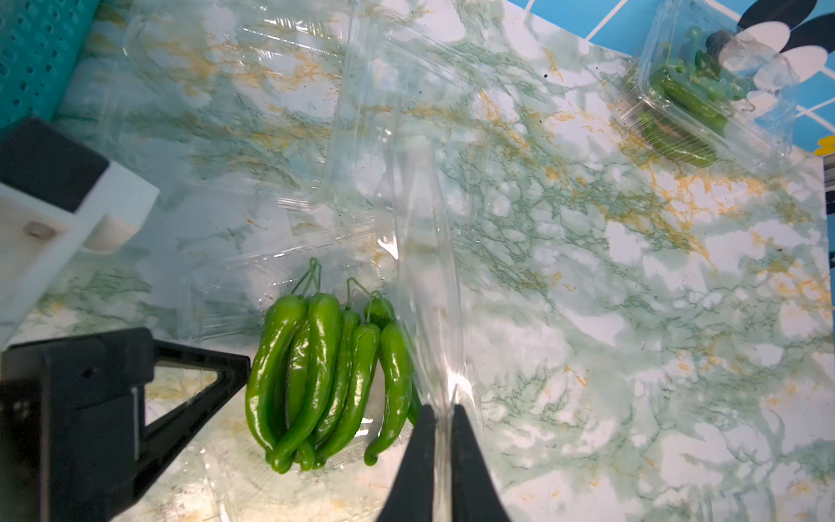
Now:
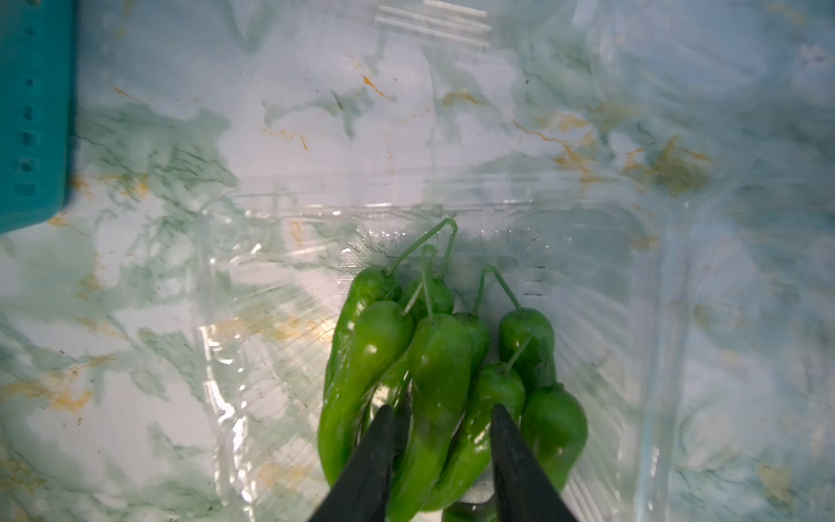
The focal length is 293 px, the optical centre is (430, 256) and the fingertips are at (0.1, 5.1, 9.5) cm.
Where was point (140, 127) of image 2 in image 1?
[64, 262]
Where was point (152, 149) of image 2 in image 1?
[74, 275]
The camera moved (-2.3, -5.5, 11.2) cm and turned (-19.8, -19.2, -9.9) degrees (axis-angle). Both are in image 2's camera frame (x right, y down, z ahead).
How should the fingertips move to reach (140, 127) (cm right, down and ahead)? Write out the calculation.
Match in image 1: (64, 262)
Lens distortion: small
With the camera's turn undone = (64, 262) rotated by (19.8, 19.2, 9.9) degrees = (240, 125)
Shift in x = 240 - 140 = 100 px
Pixels from centre = 240 - 430 = -190 px
Depth = (focal length * move right - pixels from centre * move ahead) / shift = (293 * (-2.3) - (-190) * 11.2) / 100 = (-673.9 - (-2128)) / 100 = 1454.1 / 100 = 14.5 cm
Right of the camera ≈ -14.5 cm
Down from the camera ≈ -6.0 cm
Offset = (right, down, depth) - fingertips = (-14.5, -6.0, 14.5) - (0.1, 5.1, 9.5) = (-14.6, -11.1, 5.0) cm
Between the fingers? no
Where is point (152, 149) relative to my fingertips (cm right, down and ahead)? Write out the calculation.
Match in image 1: (74, 275)
Lens distortion: small
With the camera's turn undone = (74, 275) rotated by (19.8, 19.2, 9.9) degrees = (247, 137)
Shift in x = 247 - 152 = 95 px
Pixels from centre = 247 - 430 = -183 px
Depth = (focal length * move right - pixels from centre * move ahead) / shift = (293 * (-2.3) - (-183) * 11.2) / 95 = (-673.9 - (-2049.6)) / 95 = 1375.7 / 95 = 14.5 cm
Right of the camera ≈ -13.9 cm
Down from the camera ≈ -5.0 cm
Offset = (right, down, depth) - fingertips = (-13.9, -5.0, 14.5) - (0.1, 5.1, 9.5) = (-14.0, -10.1, 5.0) cm
Between the fingers? no
